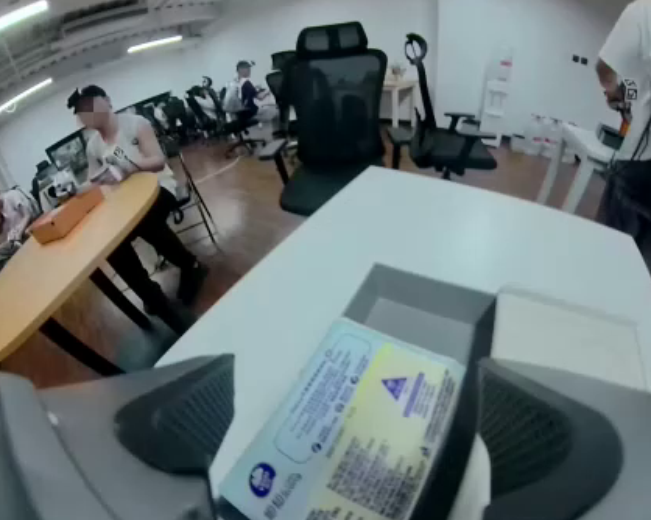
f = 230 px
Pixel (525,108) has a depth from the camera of 1.98m.
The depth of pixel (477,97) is 2.32m.
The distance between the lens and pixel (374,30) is 2.64m.
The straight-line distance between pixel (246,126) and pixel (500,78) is 3.79m.
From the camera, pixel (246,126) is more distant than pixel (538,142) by 1.41m.
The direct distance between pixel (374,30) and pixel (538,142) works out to 2.94m.
